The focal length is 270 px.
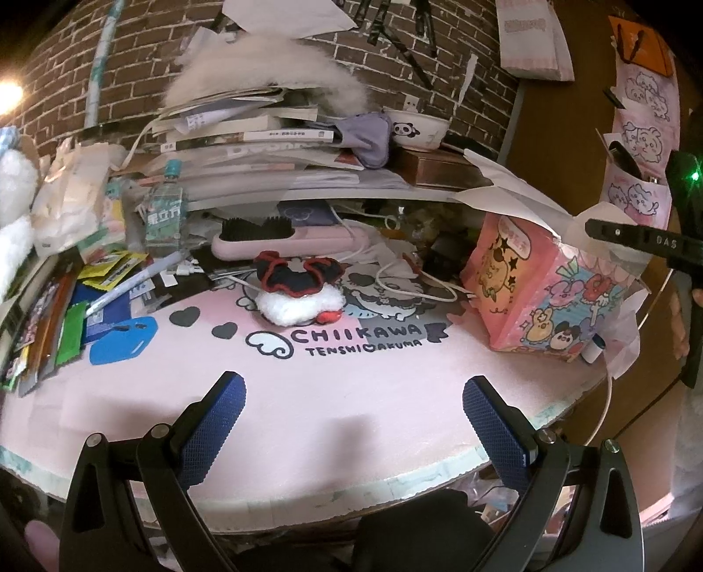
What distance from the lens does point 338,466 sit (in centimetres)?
14.1

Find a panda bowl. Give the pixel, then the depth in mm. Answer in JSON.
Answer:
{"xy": [418, 128], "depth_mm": 340}

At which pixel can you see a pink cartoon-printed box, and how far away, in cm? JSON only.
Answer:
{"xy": [532, 290], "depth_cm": 20.5}

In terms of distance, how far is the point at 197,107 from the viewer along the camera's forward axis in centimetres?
24.1

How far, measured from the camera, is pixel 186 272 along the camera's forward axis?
0.793 feet

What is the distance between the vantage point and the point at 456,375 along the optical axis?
219mm

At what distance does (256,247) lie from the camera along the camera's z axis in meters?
0.275

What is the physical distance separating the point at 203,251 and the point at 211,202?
60 millimetres

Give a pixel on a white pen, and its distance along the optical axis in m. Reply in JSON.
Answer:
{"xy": [131, 281], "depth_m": 0.203}

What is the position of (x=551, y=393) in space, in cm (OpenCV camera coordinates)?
(21.2, 9.9, 21.6)

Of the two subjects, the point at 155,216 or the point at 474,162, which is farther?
the point at 474,162

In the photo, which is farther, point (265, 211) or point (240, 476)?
point (265, 211)

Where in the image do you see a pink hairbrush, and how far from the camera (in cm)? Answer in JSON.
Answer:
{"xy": [289, 240], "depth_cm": 29.1}

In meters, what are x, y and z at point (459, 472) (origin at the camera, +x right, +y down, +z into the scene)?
(0.074, 0.118, 0.146)

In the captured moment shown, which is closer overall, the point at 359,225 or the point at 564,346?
the point at 564,346

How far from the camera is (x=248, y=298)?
24.1cm

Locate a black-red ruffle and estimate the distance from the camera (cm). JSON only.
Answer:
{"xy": [298, 290], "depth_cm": 20.8}

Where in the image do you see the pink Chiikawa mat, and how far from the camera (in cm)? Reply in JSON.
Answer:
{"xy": [333, 396], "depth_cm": 18.2}

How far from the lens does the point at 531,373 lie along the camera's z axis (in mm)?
235

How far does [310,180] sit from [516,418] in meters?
0.317

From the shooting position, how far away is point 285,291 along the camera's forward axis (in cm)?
20.5

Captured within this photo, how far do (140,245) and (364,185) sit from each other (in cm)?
29.1

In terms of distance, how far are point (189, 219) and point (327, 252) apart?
0.671 ft
